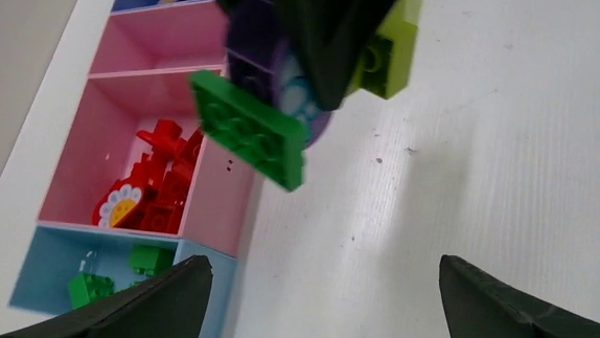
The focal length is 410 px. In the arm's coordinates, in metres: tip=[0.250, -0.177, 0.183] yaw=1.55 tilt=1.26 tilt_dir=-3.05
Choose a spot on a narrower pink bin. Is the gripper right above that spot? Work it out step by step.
Narrower pink bin: at (178, 36)
Where the gripper would land: (410, 316)
Offset right in the image ≈ -0.214 m
Offset up in the image ≈ 0.290 m
Image right, in the arm's axes = (cos(yaw), sin(yaw)) = (cos(1.55), sin(1.55)) = (0.021, 1.000)
Image up, in the arm's axes = (-sin(yaw), cos(yaw)) = (-1.000, 0.021)
Move = offset right × image right + offset up × image up = -0.214 × (0.021, 1.000) + 0.290 × (-1.000, 0.021) = (-0.294, -0.208) m
Goal = tip + move = (0.250, -0.177) + (-0.294, -0.208) = (-0.044, -0.385) m
Length of the move = √((-0.294)² + (-0.208)²) = 0.360 m
Lined up (within 0.02 m)? 0.360 ≥ 0.02, so no
